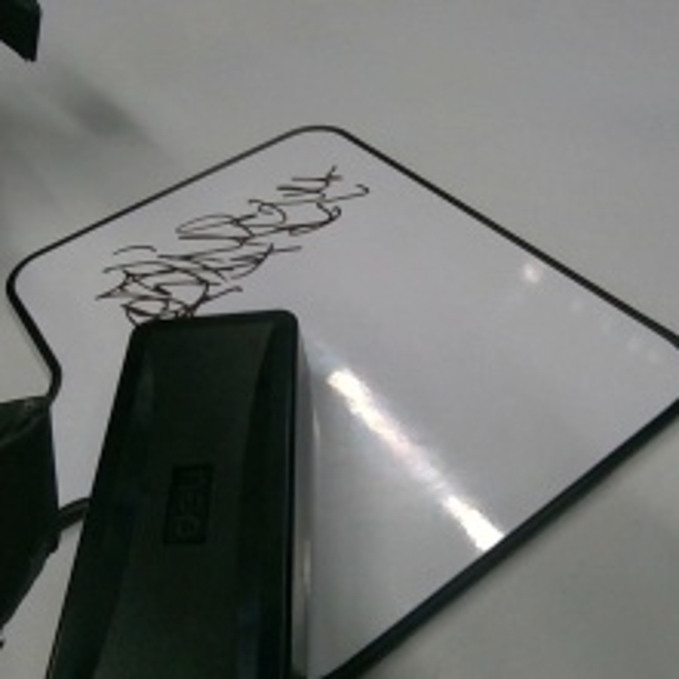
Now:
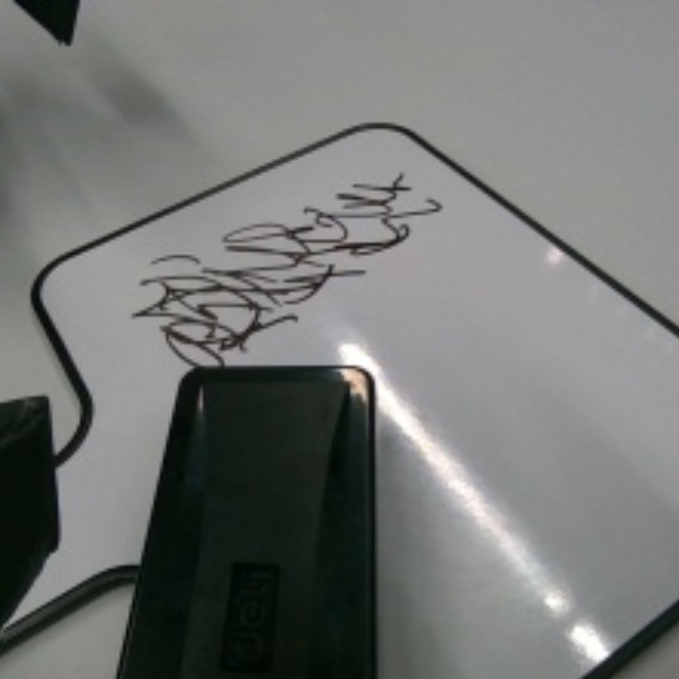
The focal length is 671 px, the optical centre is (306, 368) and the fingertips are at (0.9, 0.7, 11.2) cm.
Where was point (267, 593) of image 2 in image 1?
[203, 486]
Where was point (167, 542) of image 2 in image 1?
[120, 453]
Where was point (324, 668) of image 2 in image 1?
[249, 539]
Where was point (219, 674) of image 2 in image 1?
[161, 548]
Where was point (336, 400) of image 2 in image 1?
[264, 335]
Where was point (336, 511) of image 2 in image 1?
[261, 418]
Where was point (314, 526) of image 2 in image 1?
[243, 433]
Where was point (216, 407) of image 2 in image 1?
[161, 350]
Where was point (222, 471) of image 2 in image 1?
[165, 398]
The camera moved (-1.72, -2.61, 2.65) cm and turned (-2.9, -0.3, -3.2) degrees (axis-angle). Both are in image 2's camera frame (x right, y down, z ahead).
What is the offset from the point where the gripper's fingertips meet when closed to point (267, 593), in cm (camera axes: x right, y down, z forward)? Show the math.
Match in image 1: (203, 486)
Lens distortion: small
Without the rotation = (203, 486) rotated by (2.9, 0.3, 3.2) degrees = (202, 445)
Disparity in y = 445 - 593 = -148 px
Pixels from centre = 445 - 368 = 77 px
Depth = (focal length * move down - pixels from centre * move ahead) / disparity = (671 * (-2.61) - 77 * 2.65) / (-148) = (-1751.31 - 204.05) / (-148) = -1955.36 / (-148) = 13.2 cm
Right of the camera = (x - centre x) * depth / focal length = (267 - 306) * 13.2 / 671 = -0.8 cm
Down from the camera = (y - centre y) * depth / focal length = (593 - 368) * 13.2 / 671 = 4.4 cm
Offset = (right, down, depth) - fingertips = (-0.8, 4.4, 13.2) - (0.9, 0.7, 11.2) = (-1.7, 3.7, 2.0) cm
Is that point where the fingertips would close? no
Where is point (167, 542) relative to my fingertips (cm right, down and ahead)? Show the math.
Match in image 1: (120, 453)
Lens distortion: small
Without the rotation = (120, 453) rotated by (2.9, 0.3, 3.2) degrees = (121, 408)
Disparity in y = 408 - 542 = -134 px
Pixels from centre = 408 - 368 = 40 px
Depth = (focal length * move down - pixels from centre * move ahead) / disparity = (671 * (-2.61) - 40 * 2.65) / (-134) = (-1751.31 - 106) / (-134) = -1857.31 / (-134) = 13.9 cm
Right of the camera = (x - centre x) * depth / focal length = (167 - 306) * 13.9 / 671 = -2.9 cm
Down from the camera = (y - centre y) * depth / focal length = (542 - 368) * 13.9 / 671 = 3.6 cm
Offset = (right, down, depth) - fingertips = (-2.9, 3.6, 13.9) - (0.9, 0.7, 11.2) = (-3.8, 2.9, 2.7) cm
Is that point where the fingertips would close? no
